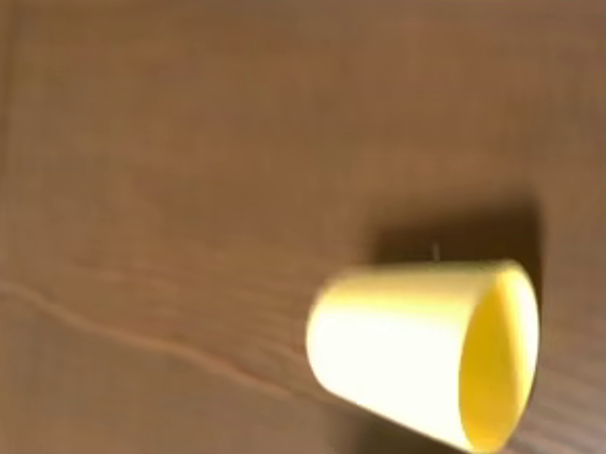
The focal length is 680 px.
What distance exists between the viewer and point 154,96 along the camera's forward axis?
45.4cm

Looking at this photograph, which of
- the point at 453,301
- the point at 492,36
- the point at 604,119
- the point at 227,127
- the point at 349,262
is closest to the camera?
the point at 453,301

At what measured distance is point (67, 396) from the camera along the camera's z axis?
0.49 meters

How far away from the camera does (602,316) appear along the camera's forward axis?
0.932ft

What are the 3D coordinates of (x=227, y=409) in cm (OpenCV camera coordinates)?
(-4.5, 11.0, 40.4)

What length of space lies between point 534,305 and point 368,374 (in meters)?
0.09

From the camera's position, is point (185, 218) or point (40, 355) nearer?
point (185, 218)

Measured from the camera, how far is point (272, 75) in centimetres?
39.9

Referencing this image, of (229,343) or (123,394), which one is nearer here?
(229,343)

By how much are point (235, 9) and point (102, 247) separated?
0.18 m

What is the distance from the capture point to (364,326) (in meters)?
0.28

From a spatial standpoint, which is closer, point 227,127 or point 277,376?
point 277,376

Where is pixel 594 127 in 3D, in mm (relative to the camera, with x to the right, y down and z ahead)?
(129, -44, 292)

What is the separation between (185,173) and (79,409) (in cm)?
19.0

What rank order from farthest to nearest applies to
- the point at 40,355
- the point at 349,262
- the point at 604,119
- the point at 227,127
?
the point at 40,355, the point at 227,127, the point at 349,262, the point at 604,119

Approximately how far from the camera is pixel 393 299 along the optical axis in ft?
0.91

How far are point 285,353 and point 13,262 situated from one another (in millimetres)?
262

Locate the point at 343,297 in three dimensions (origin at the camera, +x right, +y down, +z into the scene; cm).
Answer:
(1.8, 3.1, 29.7)

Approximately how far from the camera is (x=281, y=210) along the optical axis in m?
0.39

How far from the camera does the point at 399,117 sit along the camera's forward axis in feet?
1.15

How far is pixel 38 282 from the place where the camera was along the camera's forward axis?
51.3 cm

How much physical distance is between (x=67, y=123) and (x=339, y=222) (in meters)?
0.24

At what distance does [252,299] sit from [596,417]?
0.20 m
